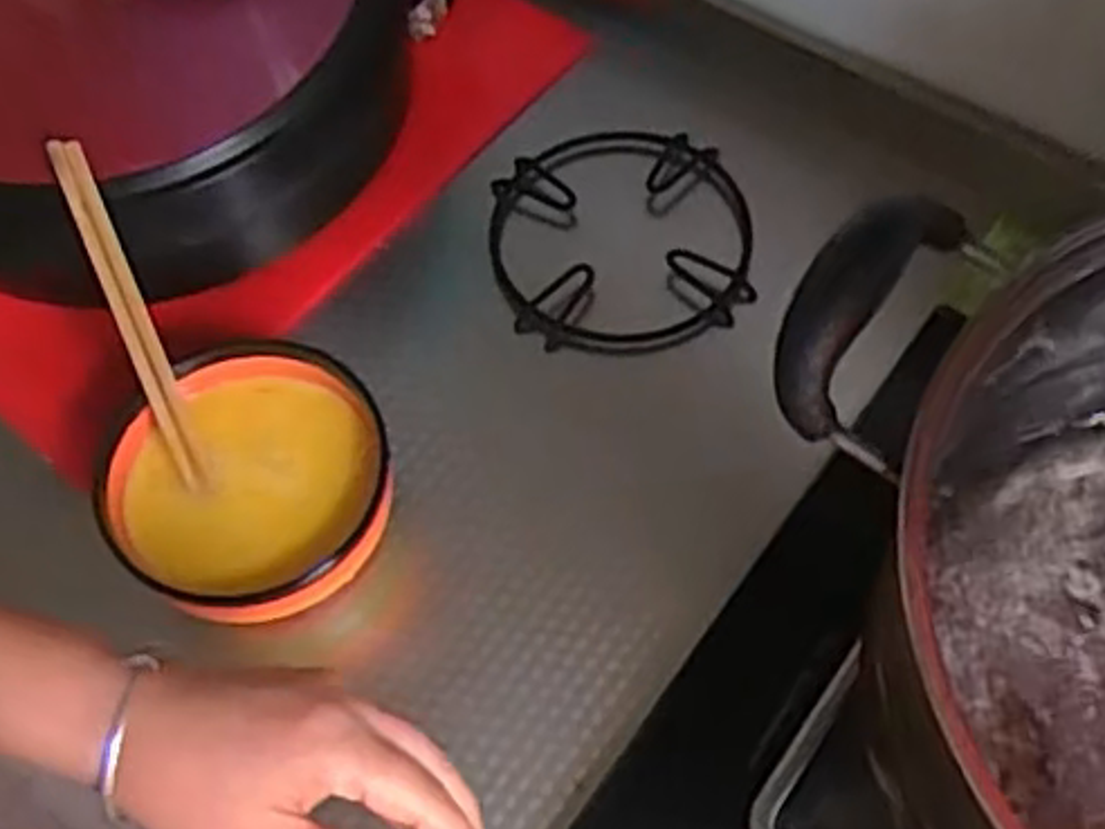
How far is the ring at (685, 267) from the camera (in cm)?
72.4
